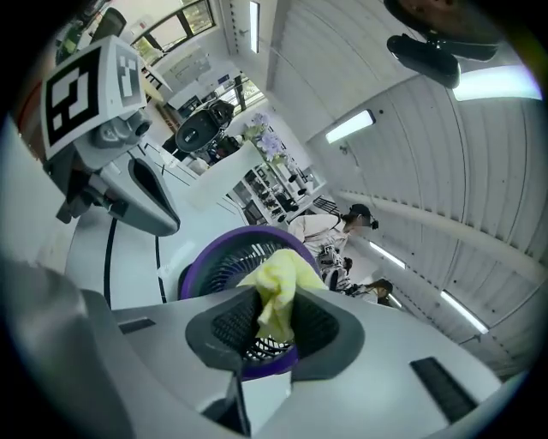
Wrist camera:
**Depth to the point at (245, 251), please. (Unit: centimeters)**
approx. 16.1 centimeters

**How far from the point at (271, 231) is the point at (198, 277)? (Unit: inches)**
approx. 4.2 inches

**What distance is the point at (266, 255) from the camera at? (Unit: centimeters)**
approx. 15.5 centimeters

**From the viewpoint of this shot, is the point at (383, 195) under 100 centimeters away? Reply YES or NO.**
NO

